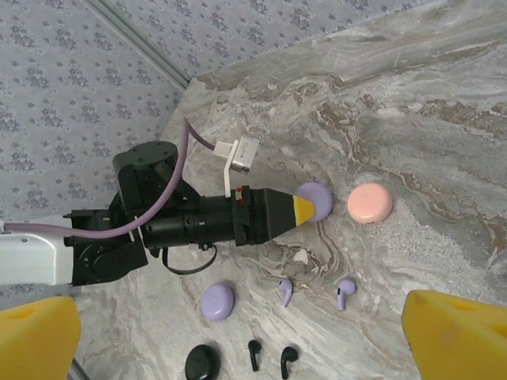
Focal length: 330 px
Query: Which side of the black case at (x=201, y=364) is the lilac earbuds at (x=285, y=291) on in the image, left or right?
Result: right
Query: is the black earbuds at (x=255, y=354) right of the gripper? Return a boolean.
Result: true
Query: Compared to the black earbuds at (x=255, y=354), is the lilac earbuds at (x=285, y=291) down or up on screen?
Result: up
Query: To reach the black case at (x=201, y=364), does the gripper need to move down or up in the image?
Result: down
